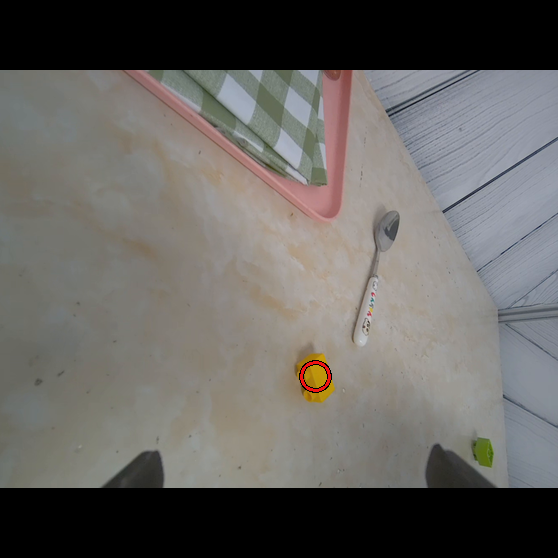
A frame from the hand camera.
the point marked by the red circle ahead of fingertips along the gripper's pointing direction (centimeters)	11.1
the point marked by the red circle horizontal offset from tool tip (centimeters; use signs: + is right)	2.1
